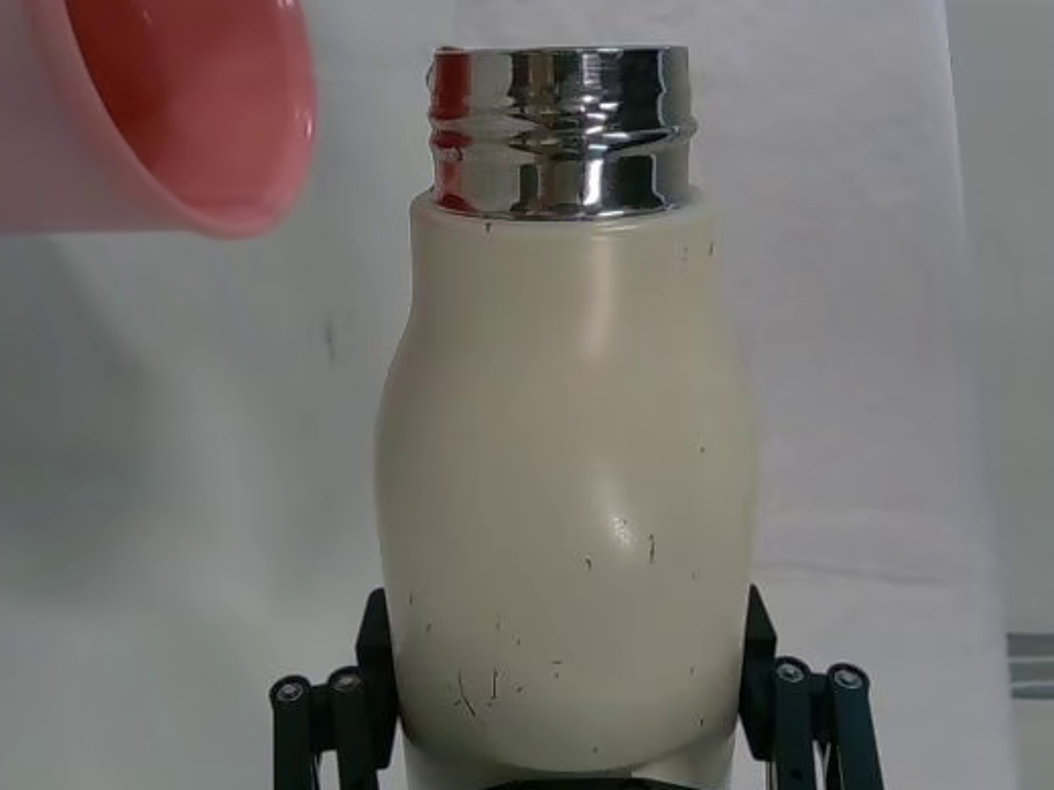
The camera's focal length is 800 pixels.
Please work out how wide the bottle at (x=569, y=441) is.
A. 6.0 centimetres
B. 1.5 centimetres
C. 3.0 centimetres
A
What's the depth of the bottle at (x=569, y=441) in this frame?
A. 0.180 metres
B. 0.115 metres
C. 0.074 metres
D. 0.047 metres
B
